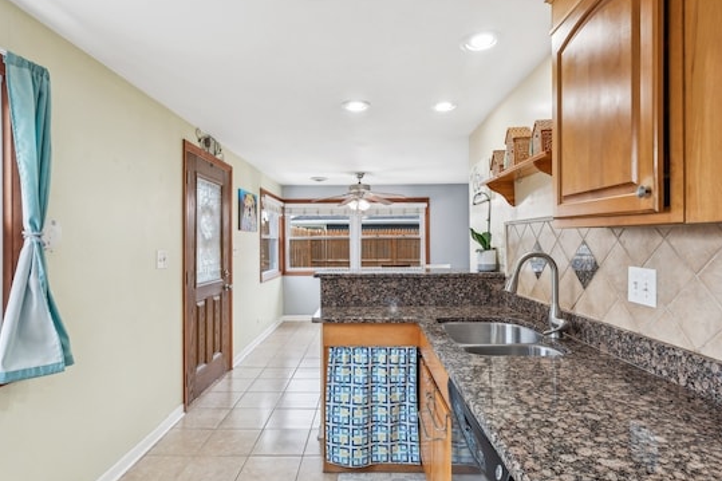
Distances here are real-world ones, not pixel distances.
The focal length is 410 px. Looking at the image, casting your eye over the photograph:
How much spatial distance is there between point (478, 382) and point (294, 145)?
3.21 metres

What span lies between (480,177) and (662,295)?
2.03 metres

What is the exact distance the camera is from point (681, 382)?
1.15 meters

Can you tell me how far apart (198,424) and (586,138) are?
2.98 metres

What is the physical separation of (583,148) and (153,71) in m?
2.17

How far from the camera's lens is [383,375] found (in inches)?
87.0

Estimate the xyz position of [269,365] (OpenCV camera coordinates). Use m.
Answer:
(-0.95, 1.30, 4.31)

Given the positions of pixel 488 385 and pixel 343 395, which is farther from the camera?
pixel 343 395

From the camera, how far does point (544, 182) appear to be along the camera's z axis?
6.85 ft

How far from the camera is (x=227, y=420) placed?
3.00m

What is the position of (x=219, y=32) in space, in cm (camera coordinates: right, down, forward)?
(-62, -91, 183)

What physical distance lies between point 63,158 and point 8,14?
586 millimetres

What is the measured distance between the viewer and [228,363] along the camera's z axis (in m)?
4.08

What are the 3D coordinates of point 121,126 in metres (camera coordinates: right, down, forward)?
(-1.38, -0.65, 2.39)

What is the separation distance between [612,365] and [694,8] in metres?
1.04

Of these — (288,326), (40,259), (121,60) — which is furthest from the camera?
(288,326)

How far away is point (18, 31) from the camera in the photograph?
66.1 inches

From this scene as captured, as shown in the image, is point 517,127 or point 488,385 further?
point 517,127

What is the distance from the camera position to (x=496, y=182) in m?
2.42

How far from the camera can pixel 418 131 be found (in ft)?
11.6

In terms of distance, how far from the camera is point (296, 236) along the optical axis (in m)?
6.78

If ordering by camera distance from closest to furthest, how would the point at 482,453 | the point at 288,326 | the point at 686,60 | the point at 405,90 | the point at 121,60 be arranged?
1. the point at 686,60
2. the point at 482,453
3. the point at 121,60
4. the point at 405,90
5. the point at 288,326

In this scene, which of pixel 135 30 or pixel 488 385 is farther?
pixel 135 30
